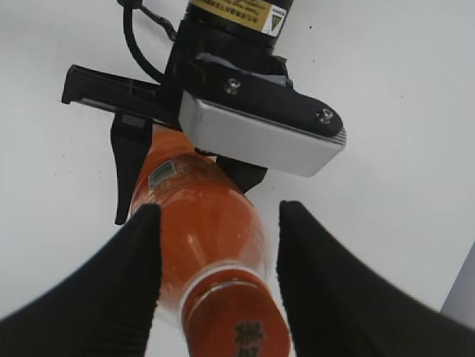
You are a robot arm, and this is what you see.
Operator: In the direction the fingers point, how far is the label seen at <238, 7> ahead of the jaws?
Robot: around 10.5 cm
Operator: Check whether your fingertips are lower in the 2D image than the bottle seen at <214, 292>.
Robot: no
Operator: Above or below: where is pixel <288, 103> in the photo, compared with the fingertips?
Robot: above
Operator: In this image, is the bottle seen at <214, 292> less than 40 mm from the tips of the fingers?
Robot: yes
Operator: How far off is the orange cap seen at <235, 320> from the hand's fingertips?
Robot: around 2.7 cm
